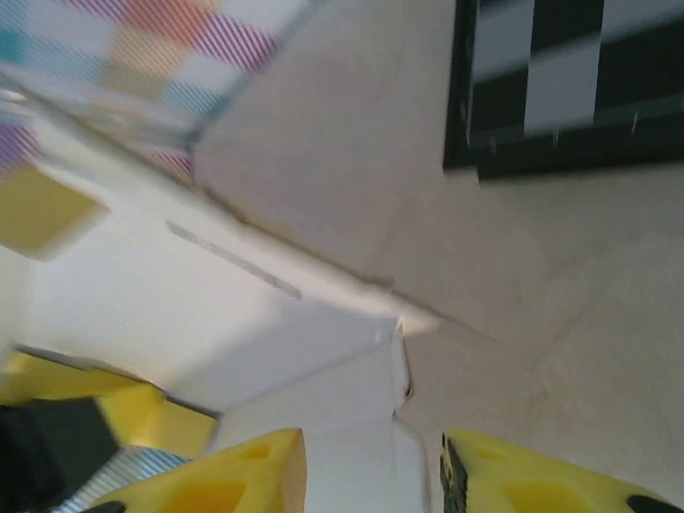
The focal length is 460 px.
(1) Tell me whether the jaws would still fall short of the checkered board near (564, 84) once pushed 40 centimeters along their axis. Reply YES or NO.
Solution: NO.
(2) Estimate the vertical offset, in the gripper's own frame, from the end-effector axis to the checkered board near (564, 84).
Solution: 6.0 centimeters up.
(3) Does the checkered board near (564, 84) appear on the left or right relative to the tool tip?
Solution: Right.
